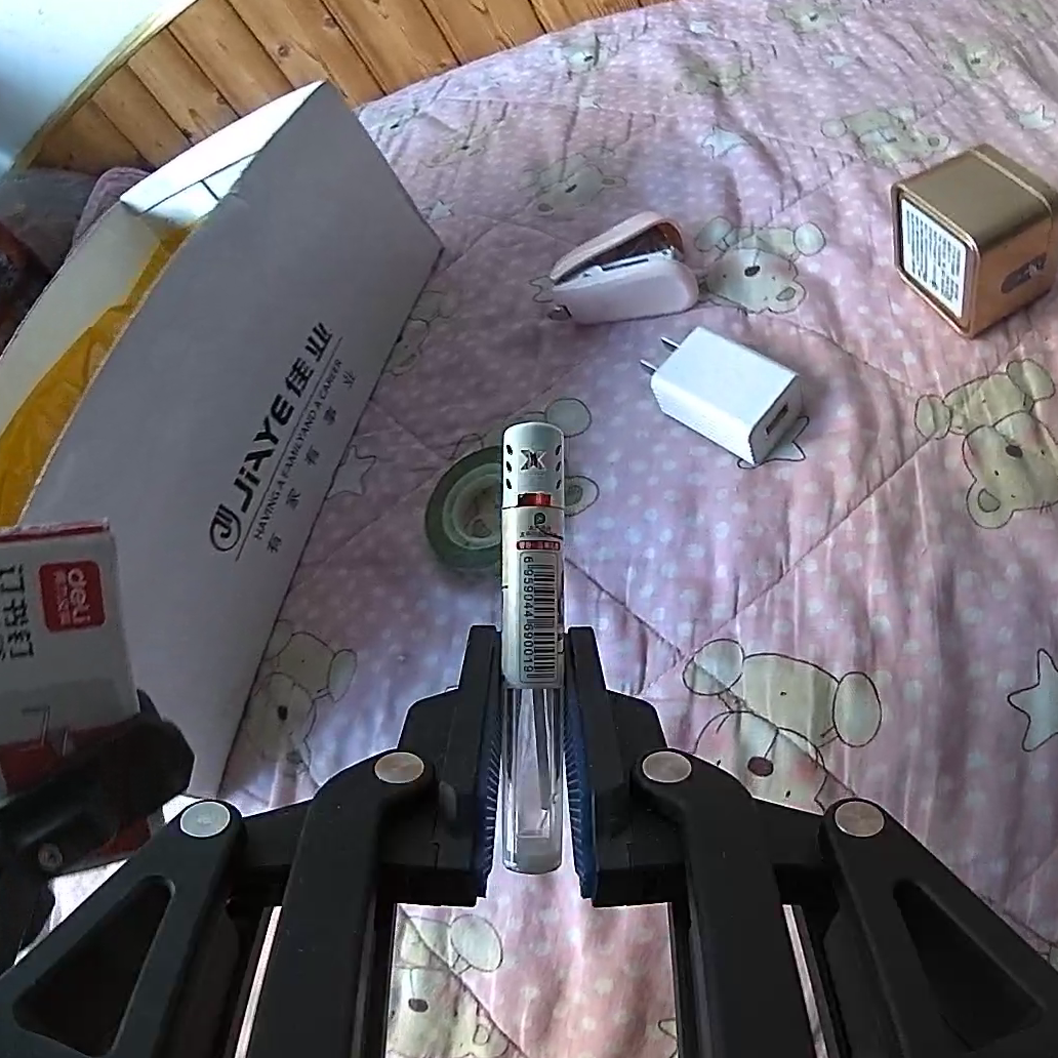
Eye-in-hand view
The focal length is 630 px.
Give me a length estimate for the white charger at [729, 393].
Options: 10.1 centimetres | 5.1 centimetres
5.1 centimetres
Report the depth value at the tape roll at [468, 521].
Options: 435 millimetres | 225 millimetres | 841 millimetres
225 millimetres
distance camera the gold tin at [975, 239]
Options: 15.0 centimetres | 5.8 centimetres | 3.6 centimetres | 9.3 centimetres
15.0 centimetres
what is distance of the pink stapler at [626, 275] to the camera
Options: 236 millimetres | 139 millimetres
236 millimetres
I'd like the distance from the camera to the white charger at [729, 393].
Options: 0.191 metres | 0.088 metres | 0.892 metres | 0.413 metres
0.191 metres
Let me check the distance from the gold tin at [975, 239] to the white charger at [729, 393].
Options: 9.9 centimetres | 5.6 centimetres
9.9 centimetres
